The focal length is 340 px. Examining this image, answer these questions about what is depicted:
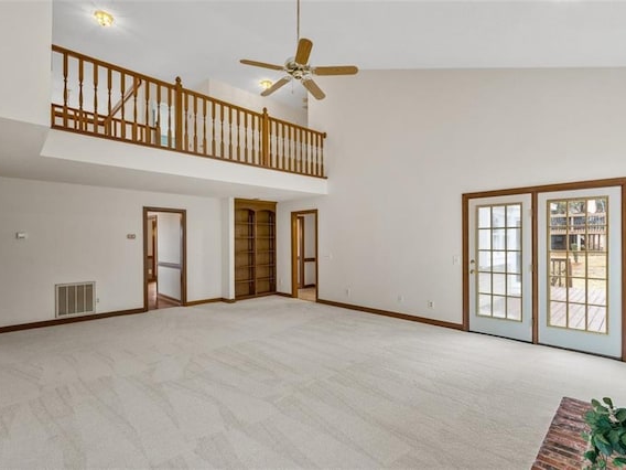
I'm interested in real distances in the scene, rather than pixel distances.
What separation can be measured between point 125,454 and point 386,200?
5252mm

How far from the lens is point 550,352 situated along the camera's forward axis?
4.36 meters

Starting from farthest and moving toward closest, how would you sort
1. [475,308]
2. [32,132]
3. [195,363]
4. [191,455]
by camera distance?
[475,308]
[195,363]
[32,132]
[191,455]

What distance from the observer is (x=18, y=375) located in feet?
11.3

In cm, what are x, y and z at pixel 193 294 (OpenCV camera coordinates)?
(-257, 126, 726)

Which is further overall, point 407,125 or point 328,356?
point 407,125

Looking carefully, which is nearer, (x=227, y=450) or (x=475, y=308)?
(x=227, y=450)

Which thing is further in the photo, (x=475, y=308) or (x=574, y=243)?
(x=475, y=308)

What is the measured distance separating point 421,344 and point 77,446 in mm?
3840

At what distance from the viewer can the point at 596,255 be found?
167 inches

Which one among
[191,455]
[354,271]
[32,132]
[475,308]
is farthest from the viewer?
[354,271]

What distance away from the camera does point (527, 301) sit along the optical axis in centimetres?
475

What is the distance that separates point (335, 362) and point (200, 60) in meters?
5.81

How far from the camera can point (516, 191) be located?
482 centimetres

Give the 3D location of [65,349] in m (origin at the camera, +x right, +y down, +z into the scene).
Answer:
(-3.19, 1.47, 4.30)

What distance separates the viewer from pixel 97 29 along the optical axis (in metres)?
5.25

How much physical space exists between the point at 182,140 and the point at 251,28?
1808 mm

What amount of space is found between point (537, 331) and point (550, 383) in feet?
4.54

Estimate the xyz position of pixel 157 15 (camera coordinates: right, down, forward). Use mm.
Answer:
(-2254, -3156, 4868)

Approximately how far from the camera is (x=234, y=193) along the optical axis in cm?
691

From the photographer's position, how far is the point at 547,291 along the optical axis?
4593 mm

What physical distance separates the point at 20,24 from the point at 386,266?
18.4 ft

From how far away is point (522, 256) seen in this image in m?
4.80
